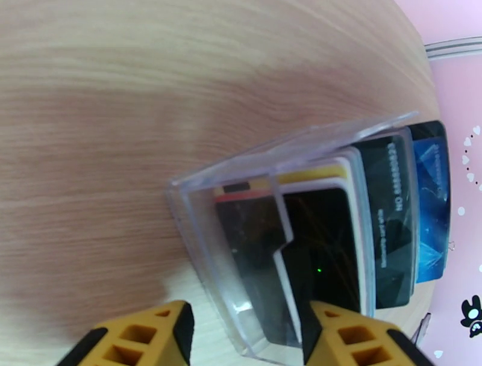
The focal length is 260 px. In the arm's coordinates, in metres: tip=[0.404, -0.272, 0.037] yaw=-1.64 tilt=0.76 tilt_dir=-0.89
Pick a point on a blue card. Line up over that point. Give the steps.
Blue card: at (431, 150)
Going straight down, the gripper lands at: (215, 290)
Gap right in the image ≈ 0.073 m
Gap up in the image ≈ 0.066 m
Image right, in the arm's axes = (cos(yaw), sin(yaw)) = (cos(-1.64), sin(-1.64)) = (-0.069, -0.998)
Image up, in the arm's axes = (-sin(yaw), cos(yaw)) = (0.998, -0.069)
Move = gap right · image right + gap up · image up = 0.073 · (-0.069, -0.998) + 0.066 · (0.998, -0.069) = (0.061, -0.077) m
Target = tip + move = (0.404, -0.272) + (0.061, -0.077) = (0.465, -0.349) m
Distance to move = √(0.061² + (-0.077)²) = 0.098 m
Lined up already (within 0.02 m)? 0.098 ≥ 0.02, so no
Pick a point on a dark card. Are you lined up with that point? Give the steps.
Dark card: at (384, 154)
Going straight down, the gripper lands at: (215, 290)
Gap right in the image ≈ 0.036 m
Gap up in the image ≈ 0.061 m
Image right, in the arm's axes = (cos(yaw), sin(yaw)) = (cos(-1.64), sin(-1.64)) = (-0.069, -0.998)
Image up, in the arm's axes = (-sin(yaw), cos(yaw)) = (0.998, -0.069)
Move = gap right · image right + gap up · image up = 0.036 · (-0.069, -0.998) + 0.061 · (0.998, -0.069) = (0.058, -0.040) m
Target = tip + move = (0.404, -0.272) + (0.058, -0.040) = (0.462, -0.312) m
Distance to move = √(0.058² + (-0.040)²) = 0.070 m
Lined up (within 0.02 m)? 0.070 ≥ 0.02, so no
